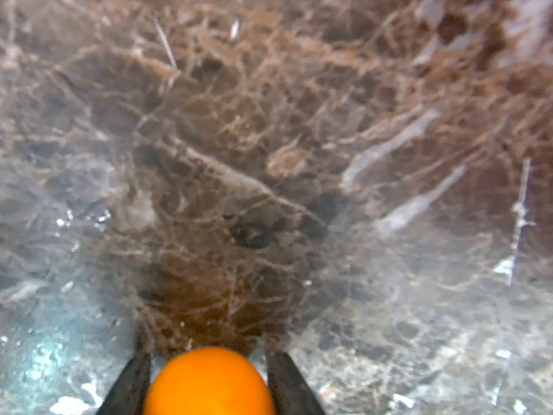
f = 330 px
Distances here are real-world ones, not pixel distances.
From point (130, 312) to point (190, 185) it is 3.9 centimeters.
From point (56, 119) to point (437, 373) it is 12.7 centimeters.
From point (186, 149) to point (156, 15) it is 2.5 centimeters.
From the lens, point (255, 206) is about 7.9 centimeters away.
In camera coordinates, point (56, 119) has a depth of 6.1 centimeters.
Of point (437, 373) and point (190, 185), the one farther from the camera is point (437, 373).
